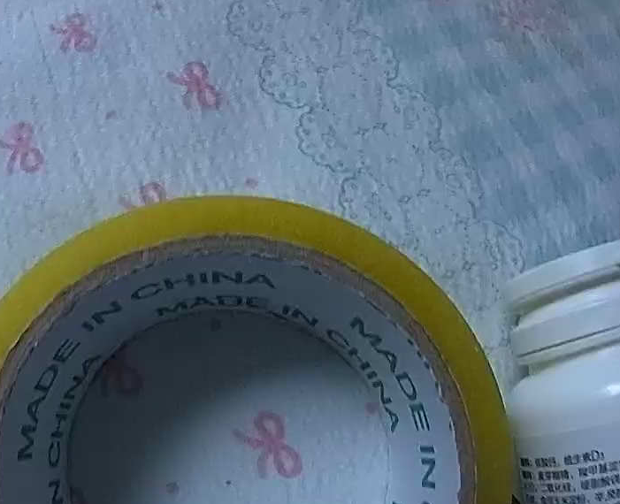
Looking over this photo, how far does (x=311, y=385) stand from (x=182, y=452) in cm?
3.0

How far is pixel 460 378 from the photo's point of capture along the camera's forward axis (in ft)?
0.256

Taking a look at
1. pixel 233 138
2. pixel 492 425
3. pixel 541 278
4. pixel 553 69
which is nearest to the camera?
pixel 492 425

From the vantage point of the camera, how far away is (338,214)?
0.399 ft

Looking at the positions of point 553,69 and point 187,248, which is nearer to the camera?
point 187,248

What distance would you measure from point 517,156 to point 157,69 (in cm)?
9.3

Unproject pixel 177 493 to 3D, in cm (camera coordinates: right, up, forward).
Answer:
(-2.6, -4.9, 10.0)

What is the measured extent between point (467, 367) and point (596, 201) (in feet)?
0.270

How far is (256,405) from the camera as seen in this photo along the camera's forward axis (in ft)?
0.355

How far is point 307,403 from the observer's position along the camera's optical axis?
0.110 metres

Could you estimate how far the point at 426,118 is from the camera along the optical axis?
0.435ft

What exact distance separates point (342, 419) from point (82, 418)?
0.177 ft

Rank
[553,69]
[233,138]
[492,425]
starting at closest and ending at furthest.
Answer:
1. [492,425]
2. [233,138]
3. [553,69]

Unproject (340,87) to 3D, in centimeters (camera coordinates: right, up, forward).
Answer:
(0.8, 4.1, 13.2)

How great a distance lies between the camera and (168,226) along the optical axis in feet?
0.261

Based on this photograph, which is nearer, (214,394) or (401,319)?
(401,319)

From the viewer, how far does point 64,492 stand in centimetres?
9.0

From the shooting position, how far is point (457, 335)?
0.080 metres

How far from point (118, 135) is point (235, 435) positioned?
7.3 centimetres

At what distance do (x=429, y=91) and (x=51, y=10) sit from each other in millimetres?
105

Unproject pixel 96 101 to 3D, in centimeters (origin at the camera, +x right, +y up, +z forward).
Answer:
(-5.1, 3.8, 12.3)

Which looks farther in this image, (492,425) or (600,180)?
(600,180)

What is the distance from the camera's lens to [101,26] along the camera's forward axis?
0.130 meters
